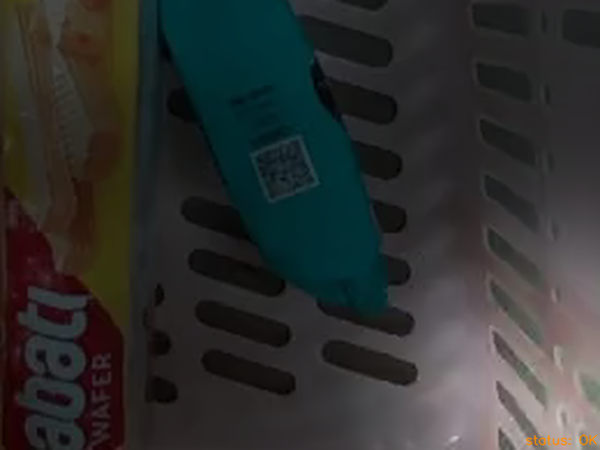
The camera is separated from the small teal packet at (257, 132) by 0.244 m.
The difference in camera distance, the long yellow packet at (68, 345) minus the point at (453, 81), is -0.079 m.
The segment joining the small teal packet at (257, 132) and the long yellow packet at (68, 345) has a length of 0.078 m.
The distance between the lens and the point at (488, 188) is 0.277 m.
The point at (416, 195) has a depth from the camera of 0.300 m.
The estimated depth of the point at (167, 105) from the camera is 0.286 m.
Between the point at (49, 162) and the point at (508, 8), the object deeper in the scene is the point at (508, 8).
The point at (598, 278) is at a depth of 0.208 m.
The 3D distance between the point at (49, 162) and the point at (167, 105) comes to 0.097 m.
